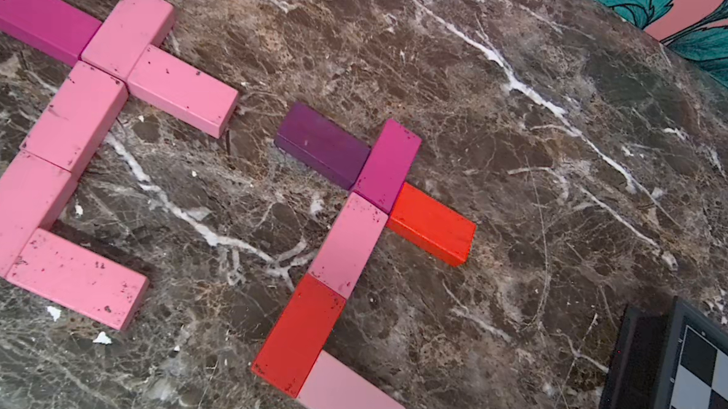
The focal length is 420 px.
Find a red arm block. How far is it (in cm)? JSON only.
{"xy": [292, 349], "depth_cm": 23.6}
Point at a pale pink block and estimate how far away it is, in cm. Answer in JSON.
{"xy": [336, 395], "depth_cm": 23.5}
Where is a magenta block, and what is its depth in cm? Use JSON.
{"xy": [21, 11], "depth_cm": 24.4}
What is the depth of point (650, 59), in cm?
41.1
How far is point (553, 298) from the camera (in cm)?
30.9
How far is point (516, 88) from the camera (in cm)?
35.4
